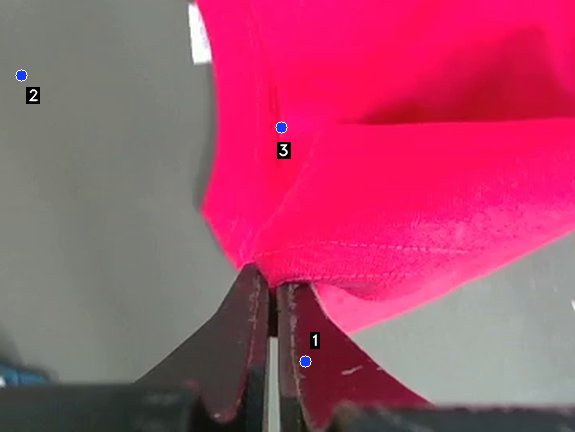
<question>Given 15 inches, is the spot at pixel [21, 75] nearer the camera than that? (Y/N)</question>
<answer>Y</answer>
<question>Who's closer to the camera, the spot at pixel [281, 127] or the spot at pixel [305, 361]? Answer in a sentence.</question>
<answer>In the comparison between the spot at pixel [281, 127] and the spot at pixel [305, 361], the closer to the camera is the spot at pixel [305, 361].</answer>
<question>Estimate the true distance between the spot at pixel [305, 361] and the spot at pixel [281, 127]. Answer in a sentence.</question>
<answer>Between the spot at pixel [305, 361] and the spot at pixel [281, 127], the distance is 7.6 inches.</answer>
